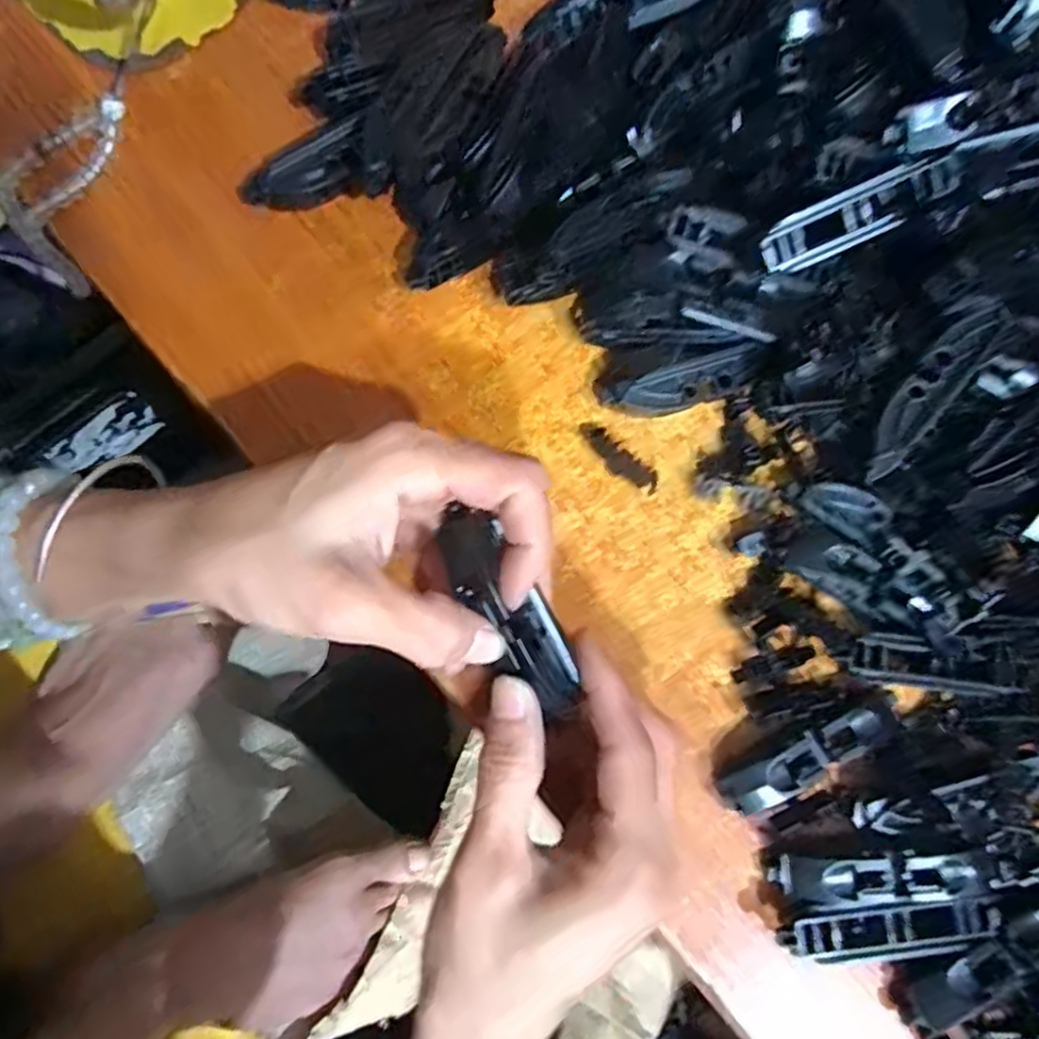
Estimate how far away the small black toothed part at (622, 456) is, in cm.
29.2
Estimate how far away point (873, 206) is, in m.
0.262
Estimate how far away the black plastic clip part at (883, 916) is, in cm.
25.2
